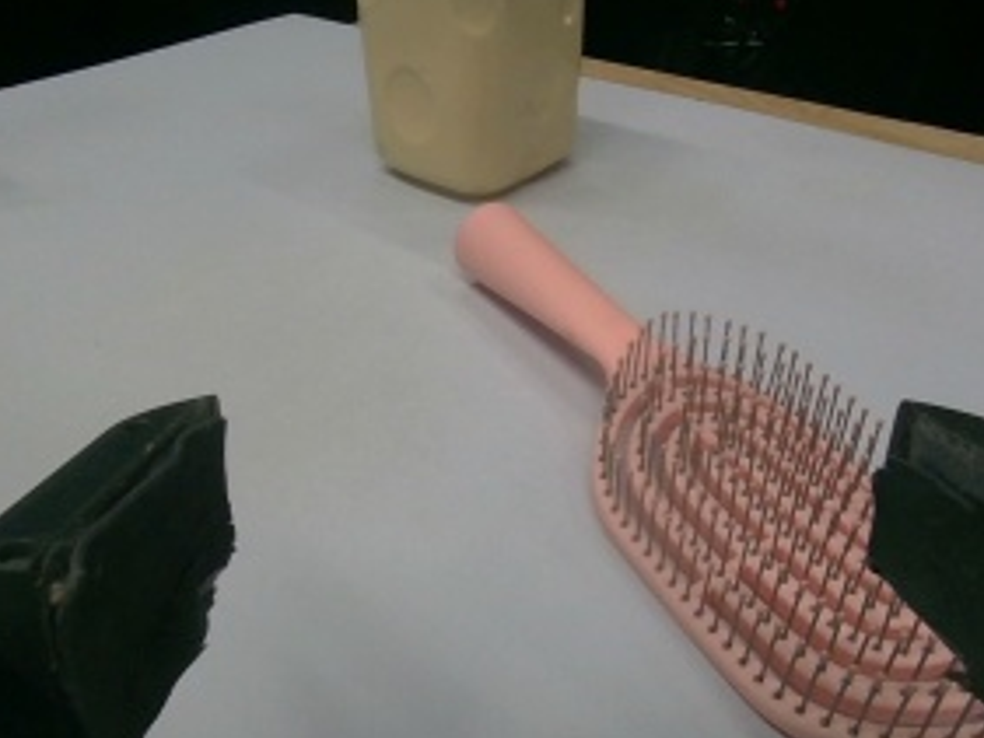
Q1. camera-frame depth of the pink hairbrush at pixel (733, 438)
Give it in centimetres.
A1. 20.4cm

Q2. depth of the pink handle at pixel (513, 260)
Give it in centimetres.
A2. 26.5cm

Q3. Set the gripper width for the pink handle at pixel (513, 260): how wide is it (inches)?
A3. 0.8in

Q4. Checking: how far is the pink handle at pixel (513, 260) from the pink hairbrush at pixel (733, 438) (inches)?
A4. 4.0in

